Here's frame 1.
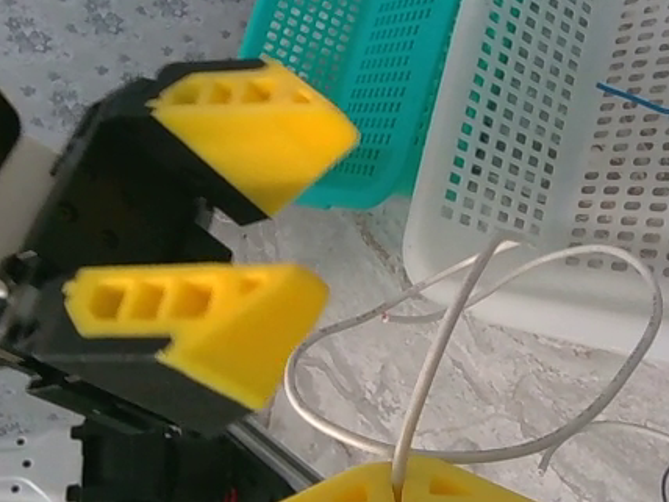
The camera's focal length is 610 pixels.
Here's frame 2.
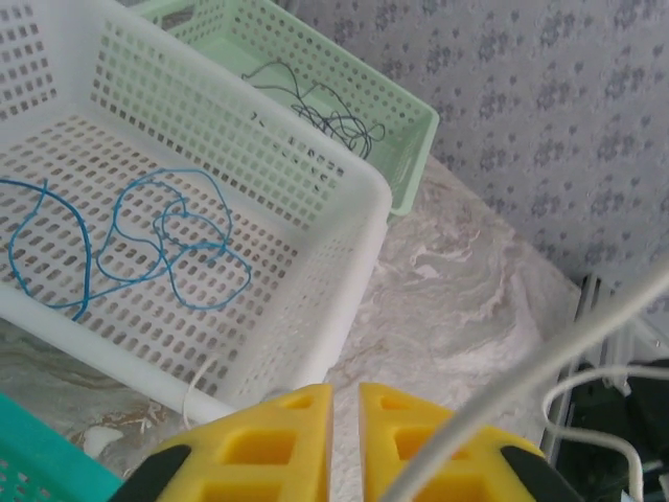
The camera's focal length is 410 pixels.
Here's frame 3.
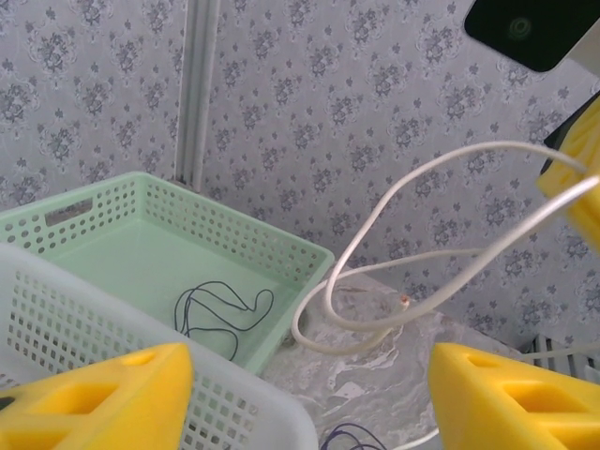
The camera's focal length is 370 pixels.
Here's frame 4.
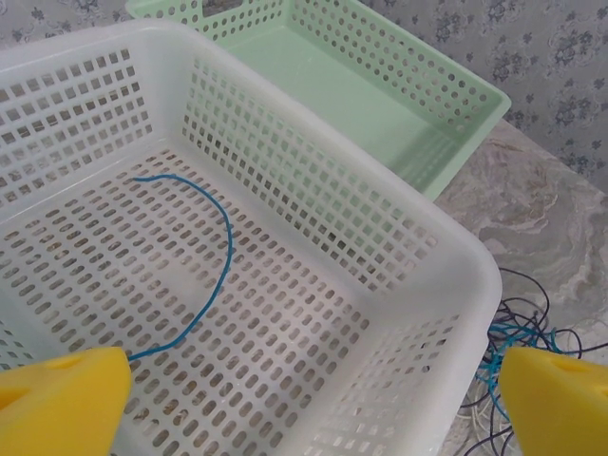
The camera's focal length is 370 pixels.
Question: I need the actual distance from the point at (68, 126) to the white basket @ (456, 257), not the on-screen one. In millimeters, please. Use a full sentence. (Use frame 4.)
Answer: The actual distance between the point at (68, 126) and the white basket @ (456, 257) is close to 308 millimeters.

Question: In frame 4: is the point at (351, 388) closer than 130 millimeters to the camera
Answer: no

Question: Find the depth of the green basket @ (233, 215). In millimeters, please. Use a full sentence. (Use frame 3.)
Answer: In camera coordinates, the green basket @ (233, 215) has a depth of 523 millimeters.

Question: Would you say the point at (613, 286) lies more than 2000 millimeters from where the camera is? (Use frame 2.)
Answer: no

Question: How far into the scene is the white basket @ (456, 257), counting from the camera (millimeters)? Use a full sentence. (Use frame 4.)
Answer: The white basket @ (456, 257) has a depth from the camera of 251 millimeters.

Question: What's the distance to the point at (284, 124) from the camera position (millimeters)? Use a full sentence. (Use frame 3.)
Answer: Relative to the camera, the point at (284, 124) sits at a depth of 672 millimeters.

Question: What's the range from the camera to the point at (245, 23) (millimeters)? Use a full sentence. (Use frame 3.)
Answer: The point at (245, 23) has a depth from the camera of 643 millimeters.

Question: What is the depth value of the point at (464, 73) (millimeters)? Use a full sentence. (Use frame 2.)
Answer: The point at (464, 73) appears at a camera distance of 649 millimeters.

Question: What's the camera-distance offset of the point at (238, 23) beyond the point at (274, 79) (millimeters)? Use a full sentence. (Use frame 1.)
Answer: The depth gap between the point at (274, 79) and the farther point at (238, 23) is 664 millimeters.

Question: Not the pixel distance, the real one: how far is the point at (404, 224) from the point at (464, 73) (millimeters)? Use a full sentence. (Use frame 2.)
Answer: Measured in 3D, the distance from the point at (404, 224) to the point at (464, 73) is 299 millimeters.

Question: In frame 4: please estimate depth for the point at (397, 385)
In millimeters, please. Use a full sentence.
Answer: The camera depth at the point at (397, 385) is 217 millimeters.

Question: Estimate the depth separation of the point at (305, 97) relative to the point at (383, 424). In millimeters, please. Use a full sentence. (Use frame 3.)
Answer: Seen from the camera, the point at (305, 97) lies further off than the point at (383, 424) by about 259 millimeters.

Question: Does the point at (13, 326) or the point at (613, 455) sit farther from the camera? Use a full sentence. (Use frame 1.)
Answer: Looking at the point at (13, 326) and the point at (613, 455), the one further back is the point at (613, 455).

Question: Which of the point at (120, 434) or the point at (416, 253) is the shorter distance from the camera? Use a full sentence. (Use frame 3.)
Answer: Between the point at (120, 434) and the point at (416, 253), the one more in the foreground is the point at (120, 434).

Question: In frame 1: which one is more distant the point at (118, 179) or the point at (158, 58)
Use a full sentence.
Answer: From the camera's viewpoint, the farther of the point at (118, 179) and the point at (158, 58) is the point at (158, 58).

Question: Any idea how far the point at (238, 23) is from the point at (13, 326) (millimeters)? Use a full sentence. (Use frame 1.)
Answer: As the crow flies, the point at (238, 23) to the point at (13, 326) is 757 millimeters.

